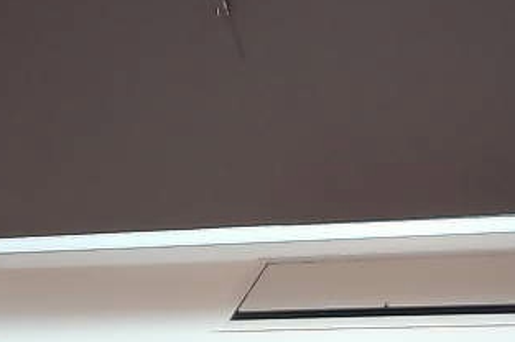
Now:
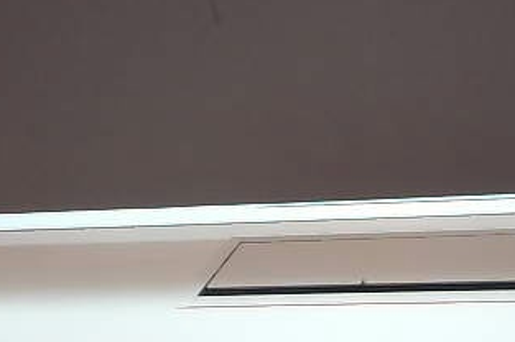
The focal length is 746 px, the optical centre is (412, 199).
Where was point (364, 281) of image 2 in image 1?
[387, 305]
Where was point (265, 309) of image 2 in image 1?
[294, 334]
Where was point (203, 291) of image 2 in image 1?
[234, 315]
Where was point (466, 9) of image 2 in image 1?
[480, 40]
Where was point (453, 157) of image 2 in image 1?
[469, 179]
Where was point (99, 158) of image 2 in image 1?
[131, 184]
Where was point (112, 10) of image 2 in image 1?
[141, 46]
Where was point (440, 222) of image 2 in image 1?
[457, 242]
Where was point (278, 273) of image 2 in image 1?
[305, 296]
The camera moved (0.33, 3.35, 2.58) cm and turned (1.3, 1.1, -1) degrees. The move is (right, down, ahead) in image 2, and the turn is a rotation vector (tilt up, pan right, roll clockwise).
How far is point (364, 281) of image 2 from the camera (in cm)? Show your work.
Match in image 1: (387, 305)
Lens distortion: small
With the camera's turn undone = (387, 305) rotated by (-1.3, -1.1, 1) degrees = (371, 322)
Parallax in y = 322 - 281 = 41 px
Pixels from centre = 322 - 199 = 123 px
Depth = (focal length * move down - pixels from centre * move ahead) / parallax = (746 * 3.35 - 123 * 2.58) / 41 = (2499.1 - 317.34) / 41 = 2181.76 / 41 = 53.2 cm
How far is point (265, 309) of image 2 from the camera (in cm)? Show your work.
Match in image 1: (294, 334)
Lens distortion: small
With the camera's turn undone = (294, 334) rotated by (-1.3, -1.1, 1) degrees = (276, 350)
Parallax in y = 350 - 309 = 41 px
Pixels from centre = 350 - 199 = 151 px
Depth = (focal length * move down - pixels from centre * move ahead) / parallax = (746 * 3.35 - 151 * 2.58) / 41 = (2499.1 - 389.58) / 41 = 2109.52 / 41 = 51.5 cm
